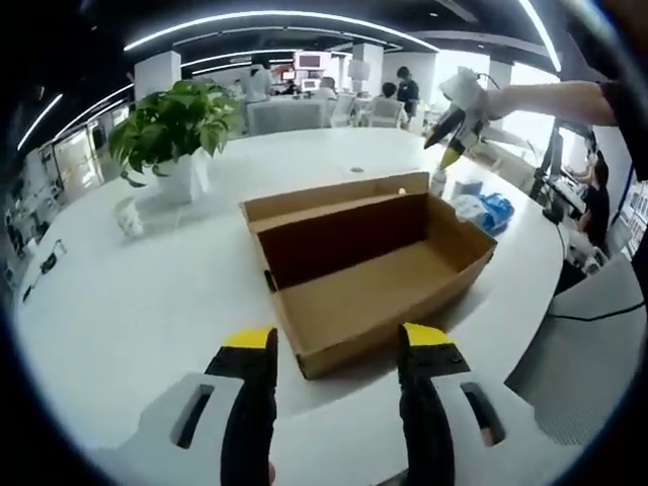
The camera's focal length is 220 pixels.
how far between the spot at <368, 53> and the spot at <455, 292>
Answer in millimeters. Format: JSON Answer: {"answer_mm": 6596}
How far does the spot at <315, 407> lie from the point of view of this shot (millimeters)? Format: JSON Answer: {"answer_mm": 166}
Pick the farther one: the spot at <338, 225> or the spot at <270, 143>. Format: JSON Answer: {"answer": "spot at <270, 143>"}
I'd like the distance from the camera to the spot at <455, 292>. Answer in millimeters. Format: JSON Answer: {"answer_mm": 239}
